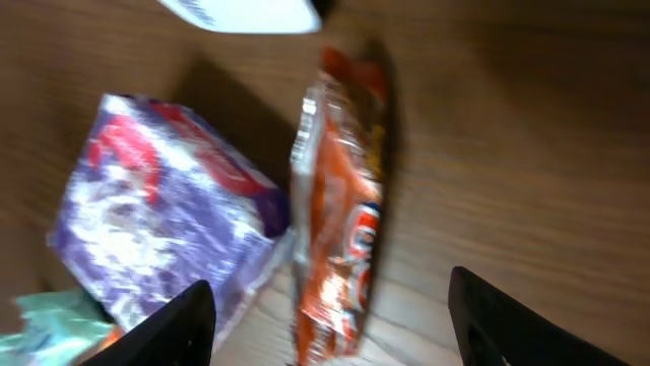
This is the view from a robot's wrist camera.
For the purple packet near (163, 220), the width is 133 millimeters.
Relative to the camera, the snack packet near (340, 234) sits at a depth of 164 millimeters.
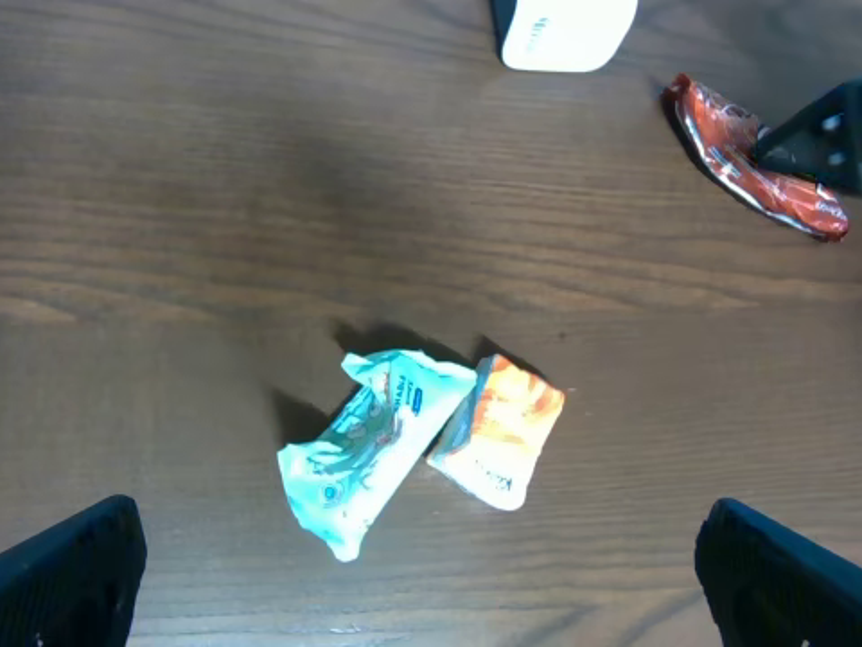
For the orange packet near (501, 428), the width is 52 millimeters.
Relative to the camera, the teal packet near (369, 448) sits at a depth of 300 millimeters.
